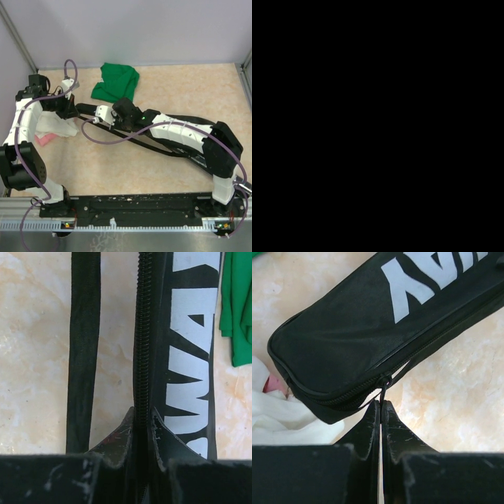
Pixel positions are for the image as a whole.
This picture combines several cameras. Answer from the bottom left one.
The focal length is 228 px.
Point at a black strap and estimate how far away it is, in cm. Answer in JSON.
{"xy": [83, 346], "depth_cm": 22.7}
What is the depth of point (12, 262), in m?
0.194
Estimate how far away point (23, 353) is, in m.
0.209
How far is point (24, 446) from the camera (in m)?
0.223
